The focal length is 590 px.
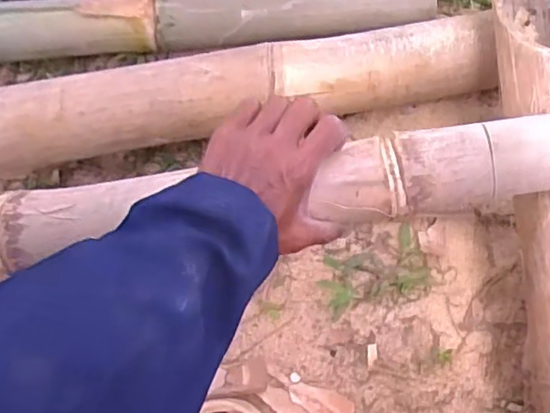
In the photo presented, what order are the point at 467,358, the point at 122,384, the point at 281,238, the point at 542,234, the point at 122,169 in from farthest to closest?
the point at 122,169 → the point at 467,358 → the point at 542,234 → the point at 281,238 → the point at 122,384

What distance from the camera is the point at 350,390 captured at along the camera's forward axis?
61.1 centimetres

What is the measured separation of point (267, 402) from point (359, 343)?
113mm

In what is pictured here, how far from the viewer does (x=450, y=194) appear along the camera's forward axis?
0.456 metres

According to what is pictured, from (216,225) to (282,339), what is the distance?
0.875 feet

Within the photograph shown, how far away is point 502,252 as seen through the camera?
2.031ft

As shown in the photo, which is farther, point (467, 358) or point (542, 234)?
point (467, 358)

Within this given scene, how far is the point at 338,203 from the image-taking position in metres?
0.466

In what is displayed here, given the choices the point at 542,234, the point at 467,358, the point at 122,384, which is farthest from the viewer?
the point at 467,358

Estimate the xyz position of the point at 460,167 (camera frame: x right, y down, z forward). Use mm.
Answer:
(145, -30, 446)

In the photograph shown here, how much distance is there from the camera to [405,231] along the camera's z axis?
633 millimetres

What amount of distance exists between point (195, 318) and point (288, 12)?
39.7 cm

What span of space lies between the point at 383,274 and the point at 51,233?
1.047 ft

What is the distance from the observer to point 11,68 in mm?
750

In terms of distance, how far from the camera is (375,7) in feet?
2.100

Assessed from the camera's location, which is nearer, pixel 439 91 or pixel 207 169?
pixel 207 169

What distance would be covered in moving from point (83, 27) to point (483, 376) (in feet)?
1.840

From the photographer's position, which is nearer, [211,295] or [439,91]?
[211,295]

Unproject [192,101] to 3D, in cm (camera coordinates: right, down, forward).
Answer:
(-7.8, -10.3, 60.3)

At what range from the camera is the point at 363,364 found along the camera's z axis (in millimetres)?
613

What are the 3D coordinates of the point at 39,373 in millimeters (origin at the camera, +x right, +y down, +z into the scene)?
(-103, 75, 286)

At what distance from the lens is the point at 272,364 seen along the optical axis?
2.065ft

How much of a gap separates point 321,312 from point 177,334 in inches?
11.57
